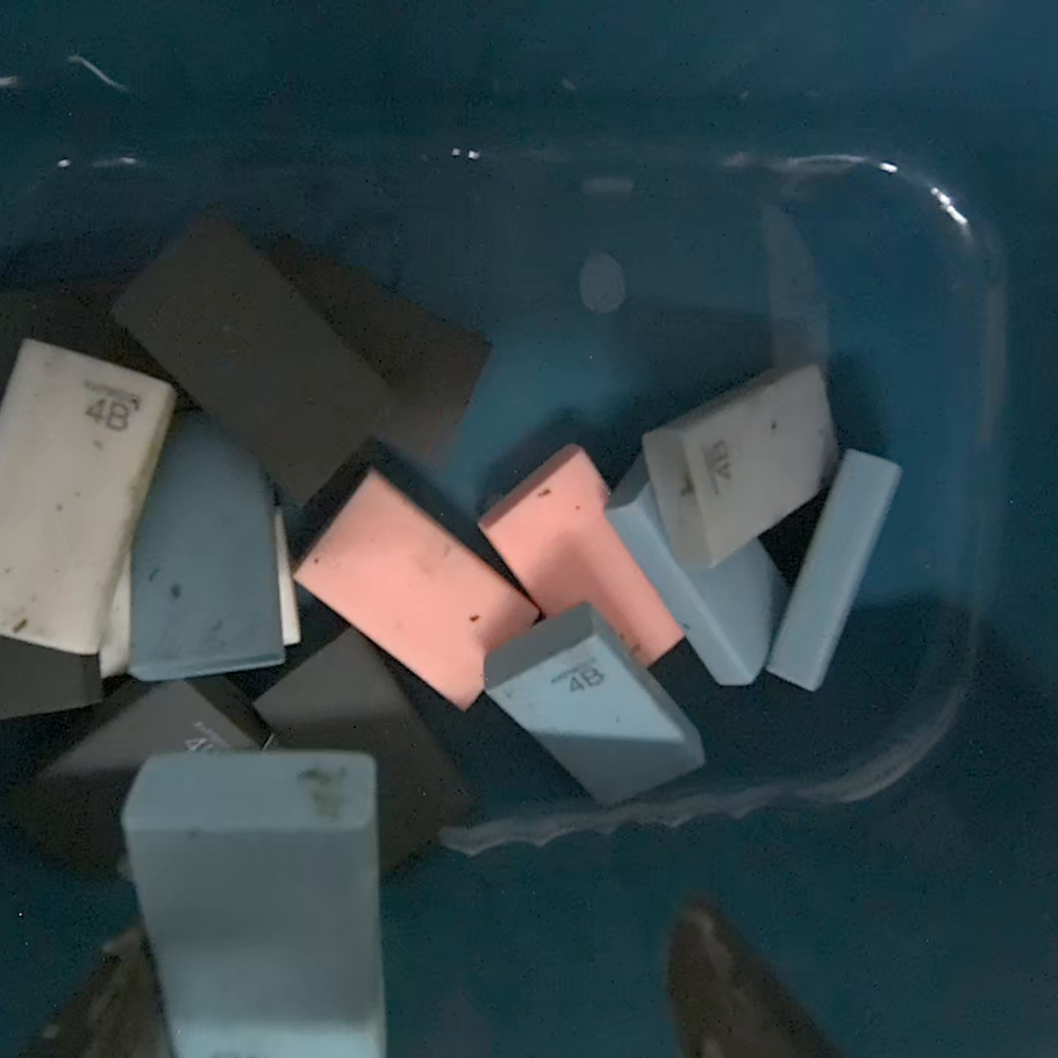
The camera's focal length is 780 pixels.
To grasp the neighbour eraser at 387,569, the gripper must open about 0.025 metres.
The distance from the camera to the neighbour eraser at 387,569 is 0.153 metres.
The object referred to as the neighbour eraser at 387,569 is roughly 0.040 metres long.
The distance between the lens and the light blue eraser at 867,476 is 0.151 metres.
